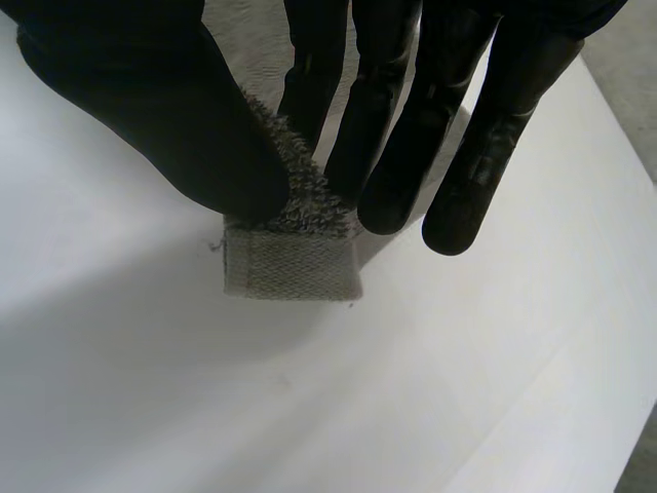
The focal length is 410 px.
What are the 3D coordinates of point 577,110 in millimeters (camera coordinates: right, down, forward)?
(339, -178, 537)

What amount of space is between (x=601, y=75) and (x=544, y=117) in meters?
0.212

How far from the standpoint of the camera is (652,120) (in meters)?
0.576

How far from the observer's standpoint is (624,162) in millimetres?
569

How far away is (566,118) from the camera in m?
0.511

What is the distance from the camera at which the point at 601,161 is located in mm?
528

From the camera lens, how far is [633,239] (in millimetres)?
511

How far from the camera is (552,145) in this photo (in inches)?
18.48

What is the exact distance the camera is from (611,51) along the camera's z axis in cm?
57.9

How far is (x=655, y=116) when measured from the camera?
57.2cm

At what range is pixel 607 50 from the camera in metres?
0.582

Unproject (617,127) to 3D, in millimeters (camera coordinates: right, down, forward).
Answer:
(435, -172, 596)

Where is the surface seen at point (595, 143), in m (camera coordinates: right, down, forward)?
(0.362, -0.134, 0.536)
